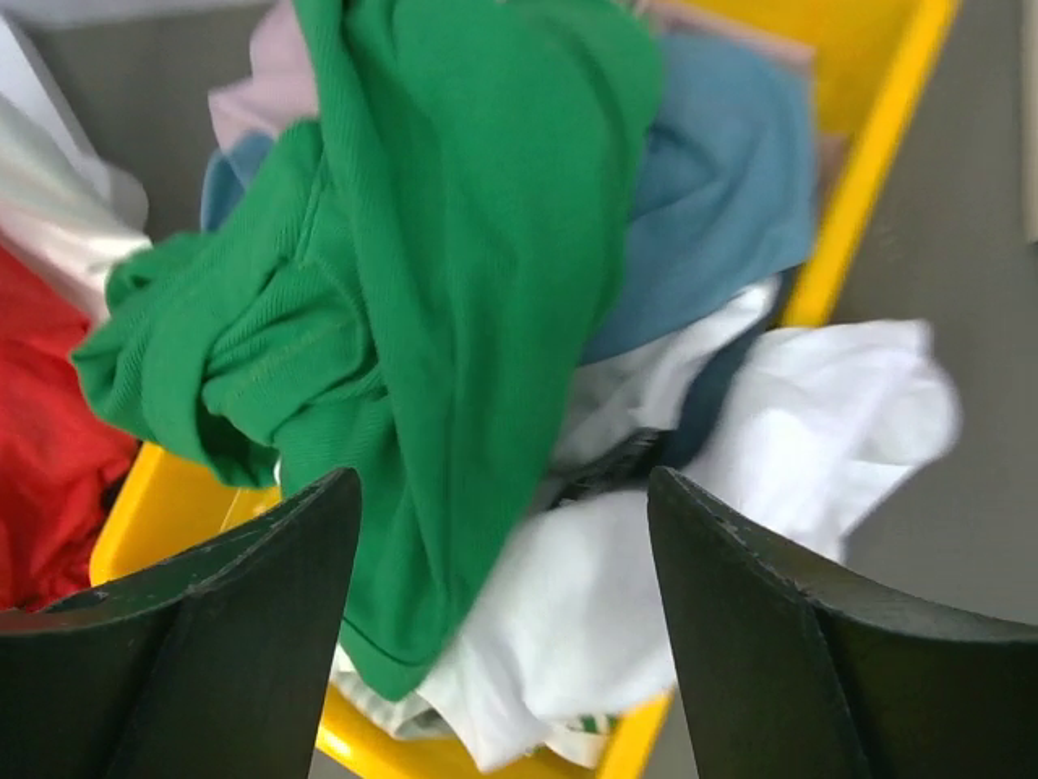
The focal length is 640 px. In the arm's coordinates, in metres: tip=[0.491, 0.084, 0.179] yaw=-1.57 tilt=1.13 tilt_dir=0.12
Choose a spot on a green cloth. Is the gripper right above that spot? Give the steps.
Green cloth: at (386, 317)
Where the gripper would land: (547, 500)
Error right in the image ≈ -0.037 m
Error up in the image ≈ 0.047 m
Image right, in the arm's axes = (cos(yaw), sin(yaw)) = (cos(-1.57), sin(-1.57)) = (0.001, -1.000)
Image up, in the arm's axes = (-sin(yaw), cos(yaw)) = (1.000, 0.001)
Move = error right × image right + error up × image up = -0.037 × (0.001, -1.000) + 0.047 × (1.000, 0.001) = (0.047, 0.037) m
Goal = tip + move = (0.491, 0.084) + (0.047, 0.037) = (0.538, 0.121) m
Distance to move = √(0.047² + 0.037²) = 0.060 m
Lined up (within 0.02 m)? 0.060 ≥ 0.02, so no
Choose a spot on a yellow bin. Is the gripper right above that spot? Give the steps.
Yellow bin: at (878, 47)
Where the gripper would land: (547, 500)
Error right in the image ≈ 0.130 m
Error up in the image ≈ 0.185 m
Image right, in the arm's axes = (cos(yaw), sin(yaw)) = (cos(-1.57), sin(-1.57)) = (0.001, -1.000)
Image up, in the arm's axes = (-sin(yaw), cos(yaw)) = (1.000, 0.001)
Move = error right × image right + error up × image up = 0.130 × (0.001, -1.000) + 0.185 × (1.000, 0.001) = (0.185, -0.130) m
Goal = tip + move = (0.491, 0.084) + (0.185, -0.130) = (0.676, -0.046) m
Distance to move = √(0.185² + (-0.130)²) = 0.226 m
Lined up (within 0.02 m)? 0.226 ≥ 0.02, so no
